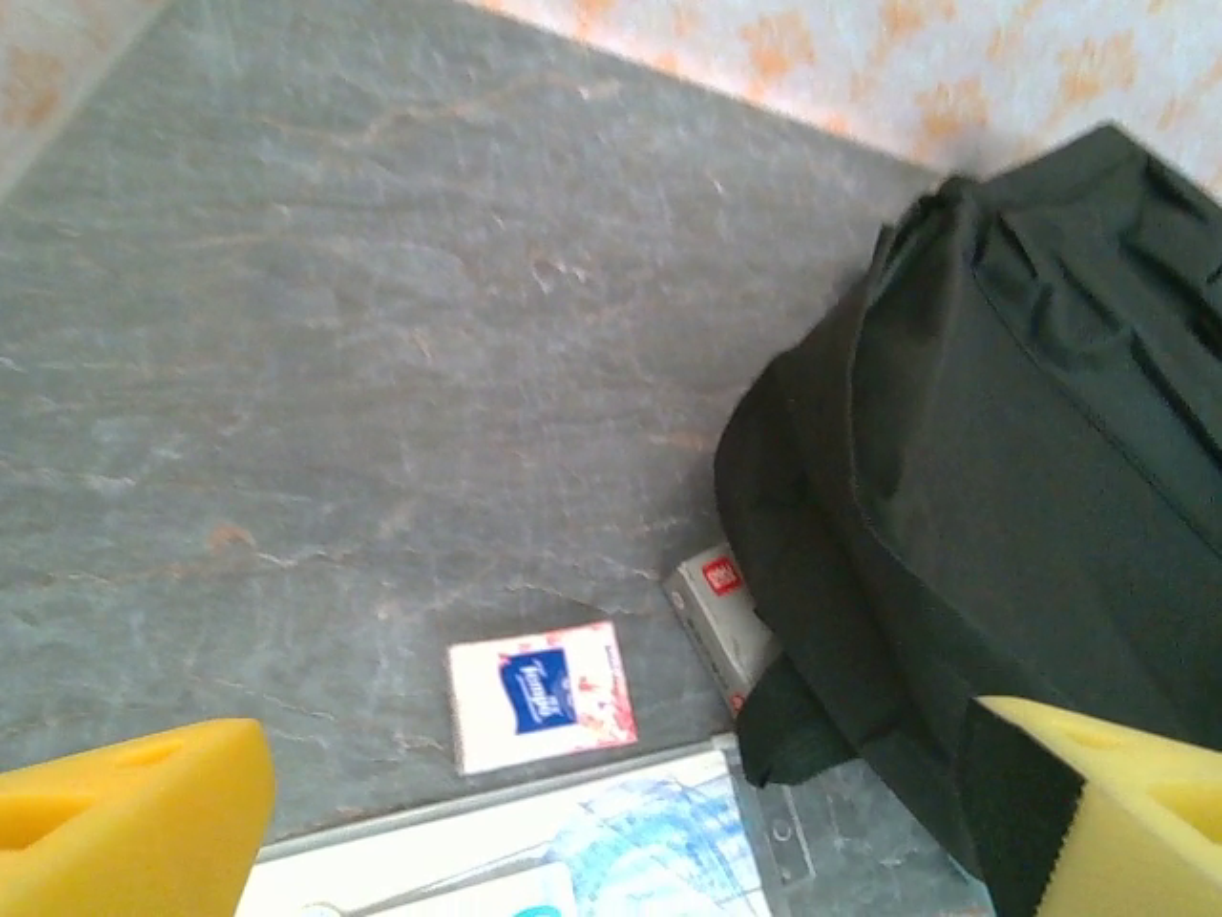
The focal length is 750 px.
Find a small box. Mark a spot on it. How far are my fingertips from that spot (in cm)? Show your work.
Where the fingertips would meet: pixel (611, 738), depth ≈ 9.4 cm
Small box: pixel (716, 598), depth ≈ 34.8 cm
Forward = object depth − fingertip depth = 34.8 − 9.4 = 25.4 cm
Right of the fingertips ≈ 5.2 cm
Down from the fingertips ≈ 2.9 cm
Total distance = √(forward² + right² + down²) = √(25.4² + 5.2² + 2.9²) = 26.1 cm
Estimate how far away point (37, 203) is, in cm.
39.3
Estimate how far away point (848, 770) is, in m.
0.362
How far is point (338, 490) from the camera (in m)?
0.364
